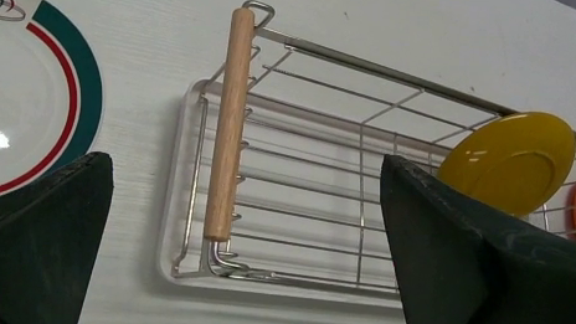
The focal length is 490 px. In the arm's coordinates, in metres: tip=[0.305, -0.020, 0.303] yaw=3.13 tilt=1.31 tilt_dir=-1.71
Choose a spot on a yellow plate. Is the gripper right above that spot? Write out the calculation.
Yellow plate: pixel (514, 162)
Where the gripper would land: (98, 255)
Gap right in the picture ≈ 0.341 m
Gap up in the picture ≈ 0.088 m
Picture right, in the arm's axes = (cos(yaw), sin(yaw)) = (cos(3.13), sin(3.13)) = (-1.000, 0.012)
Picture up, in the arm's axes = (-sin(yaw), cos(yaw)) = (-0.012, -1.000)
Move = gap right × picture right + gap up × picture up = 0.341 × (-1.000, 0.012) + 0.088 × (-0.012, -1.000) = (-0.342, -0.084) m
Target = tip + move = (0.305, -0.020) + (-0.342, -0.084) = (-0.037, -0.104) m
Length of the move = √((-0.342)² + (-0.084)²) = 0.352 m
Lined up (within 0.02 m)? 0.352 ≥ 0.02, so no
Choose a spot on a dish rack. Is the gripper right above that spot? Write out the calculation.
Dish rack: pixel (286, 135)
Where the gripper would land: (98, 255)
Gap right in the picture ≈ 0.165 m
Gap up in the picture ≈ 0.124 m
Picture right, in the arm's axes = (cos(yaw), sin(yaw)) = (cos(3.13), sin(3.13)) = (-1.000, 0.012)
Picture up, in the arm's axes = (-sin(yaw), cos(yaw)) = (-0.012, -1.000)
Move = gap right × picture right + gap up × picture up = 0.165 × (-1.000, 0.012) + 0.124 × (-0.012, -1.000) = (-0.166, -0.122) m
Target = tip + move = (0.305, -0.020) + (-0.166, -0.122) = (0.139, -0.142) m
Length of the move = √((-0.166)² + (-0.122)²) = 0.206 m
Lined up (within 0.02 m)? 0.206 ≥ 0.02, so no
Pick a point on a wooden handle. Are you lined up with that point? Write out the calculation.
Wooden handle: pixel (241, 34)
Where the gripper would land: (98, 255)
Gap right in the picture ≈ 0.043 m
Gap up in the picture ≈ 0.117 m
Picture right, in the arm's axes = (cos(yaw), sin(yaw)) = (cos(3.13), sin(3.13)) = (-1.000, 0.012)
Picture up, in the arm's axes = (-sin(yaw), cos(yaw)) = (-0.012, -1.000)
Move = gap right × picture right + gap up × picture up = 0.043 × (-1.000, 0.012) + 0.117 × (-0.012, -1.000) = (-0.044, -0.116) m
Target = tip + move = (0.305, -0.020) + (-0.044, -0.116) = (0.261, -0.136) m
Length of the move = √((-0.044)² + (-0.116)²) = 0.124 m
Lined up (within 0.02 m)? 0.124 ≥ 0.02, so no
